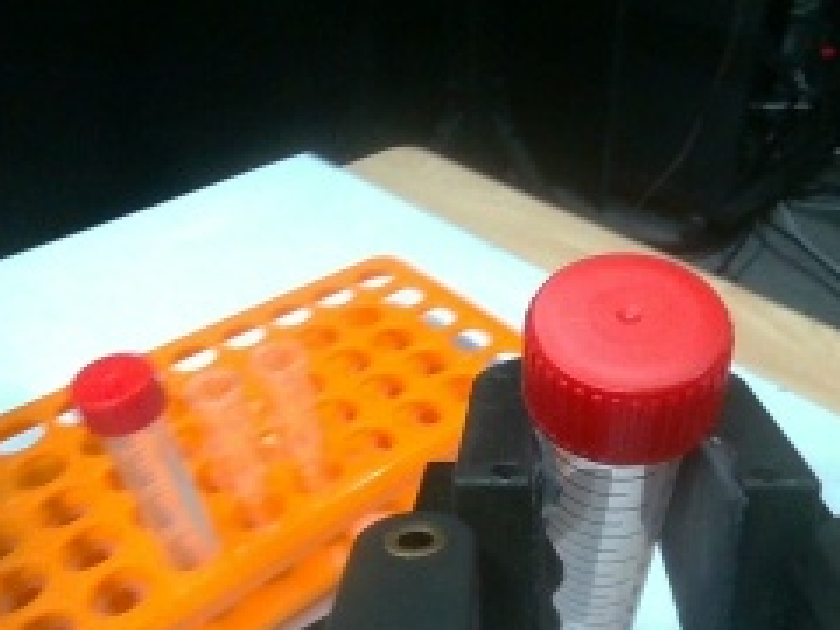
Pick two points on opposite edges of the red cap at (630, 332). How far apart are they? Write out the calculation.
Real size: about 1.9 cm
Opposite edges: (630, 257), (630, 463)
Size in the image = 463 - 257 = 206 px
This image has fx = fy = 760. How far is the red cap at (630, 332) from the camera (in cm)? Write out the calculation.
Distance from the camera = focal length * real size / size in the image = 760 * 1.9 / 206 = 7.0 cm
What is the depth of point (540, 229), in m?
0.53
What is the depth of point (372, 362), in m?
0.31
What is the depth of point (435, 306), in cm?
34.1
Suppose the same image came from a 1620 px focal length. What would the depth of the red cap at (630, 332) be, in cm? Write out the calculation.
Distance from the camera = focal length * real size / size in the image = 1620 * 1.9 / 206 = 14.9 cm
